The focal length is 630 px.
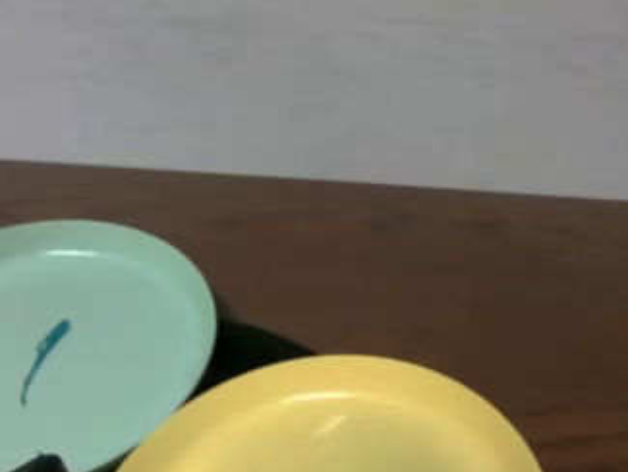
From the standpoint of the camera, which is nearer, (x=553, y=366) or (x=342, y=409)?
(x=342, y=409)

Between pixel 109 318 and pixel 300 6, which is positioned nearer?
pixel 109 318

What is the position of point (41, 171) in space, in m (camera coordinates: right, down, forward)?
(-0.256, -0.060, 0.619)

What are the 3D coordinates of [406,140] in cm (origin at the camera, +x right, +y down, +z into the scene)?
(9.0, -9.1, 59.9)

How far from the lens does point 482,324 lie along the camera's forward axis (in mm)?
413

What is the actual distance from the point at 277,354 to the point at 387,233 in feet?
0.679

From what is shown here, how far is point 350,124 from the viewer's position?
598 millimetres

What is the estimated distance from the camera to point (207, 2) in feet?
1.843

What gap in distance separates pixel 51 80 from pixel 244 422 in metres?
0.439

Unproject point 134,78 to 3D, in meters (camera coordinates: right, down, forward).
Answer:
(-0.163, -0.144, 0.597)

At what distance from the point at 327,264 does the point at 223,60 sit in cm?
22.6

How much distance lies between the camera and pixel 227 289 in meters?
0.444

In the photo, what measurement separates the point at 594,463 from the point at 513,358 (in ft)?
0.283

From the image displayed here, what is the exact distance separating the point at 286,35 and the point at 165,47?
4.36 inches

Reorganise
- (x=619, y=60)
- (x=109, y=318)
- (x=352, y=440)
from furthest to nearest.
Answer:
(x=619, y=60), (x=109, y=318), (x=352, y=440)

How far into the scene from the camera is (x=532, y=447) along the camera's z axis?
1.039 ft

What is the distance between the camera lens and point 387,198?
1.922 feet

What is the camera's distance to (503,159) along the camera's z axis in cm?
59.9

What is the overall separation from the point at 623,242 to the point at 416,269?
0.631 ft

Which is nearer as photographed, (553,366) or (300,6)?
(553,366)

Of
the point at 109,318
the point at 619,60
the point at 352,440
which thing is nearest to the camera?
the point at 352,440

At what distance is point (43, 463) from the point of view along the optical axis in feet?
0.299

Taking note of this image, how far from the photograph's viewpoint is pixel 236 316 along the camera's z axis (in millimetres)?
416
